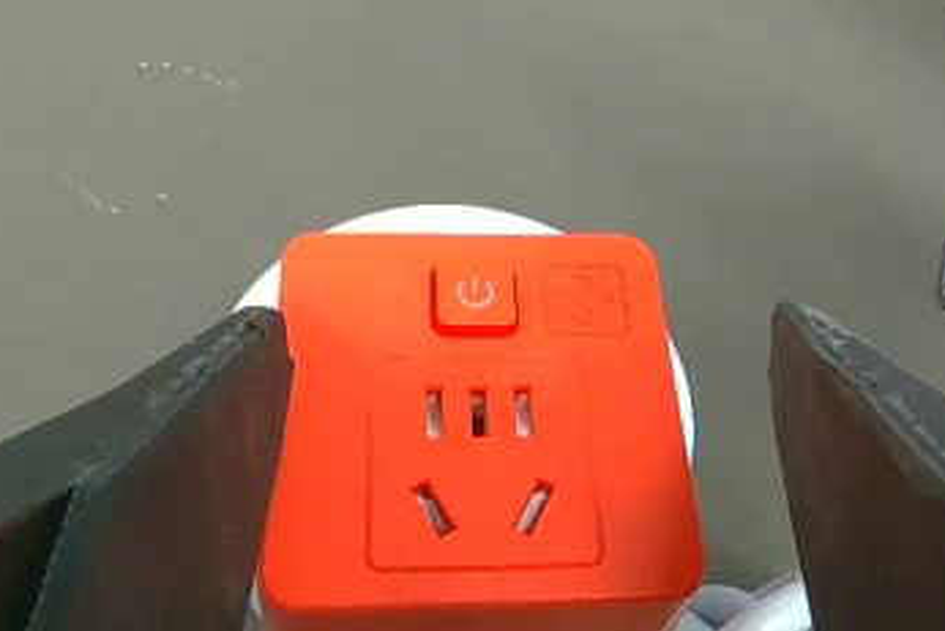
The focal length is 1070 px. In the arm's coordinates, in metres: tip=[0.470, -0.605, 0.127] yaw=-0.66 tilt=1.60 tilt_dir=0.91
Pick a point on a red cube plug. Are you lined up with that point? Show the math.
Red cube plug: pixel (482, 577)
Spot straight below the gripper: (522, 354)
Gap right in the image ≈ -0.005 m
Gap up in the image ≈ -0.031 m
Image right, in the arm's axes = (cos(yaw), sin(yaw)) = (cos(-0.66), sin(-0.66)) = (0.790, -0.613)
Image up, in the arm's axes = (-sin(yaw), cos(yaw)) = (0.613, 0.790)
Move = gap right · image right + gap up · image up = -0.005 · (0.790, -0.613) + (-0.031) · (0.613, 0.790) = (-0.023, -0.021) m
Target = tip + move = (0.470, -0.605) + (-0.023, -0.021) = (0.447, -0.626) m
Length of the move = √((-0.023)² + (-0.021)²) = 0.031 m
Lined up (within 0.02 m)? 0.031 ≥ 0.02, so no
